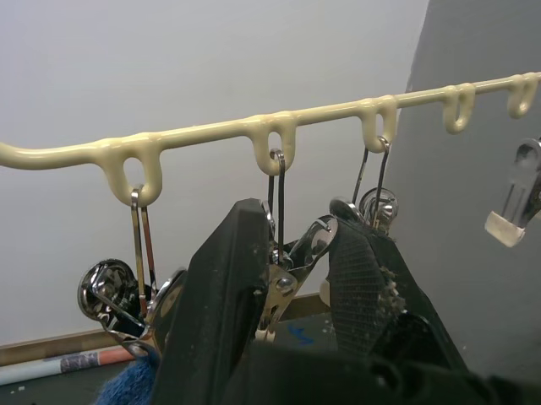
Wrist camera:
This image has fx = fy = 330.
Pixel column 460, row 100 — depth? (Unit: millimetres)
171 mm

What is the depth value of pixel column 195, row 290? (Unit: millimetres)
66 mm

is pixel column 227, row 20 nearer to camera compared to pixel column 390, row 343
Nope

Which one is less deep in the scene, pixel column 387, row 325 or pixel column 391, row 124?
Pixel column 387, row 325

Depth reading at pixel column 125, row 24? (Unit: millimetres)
594 mm

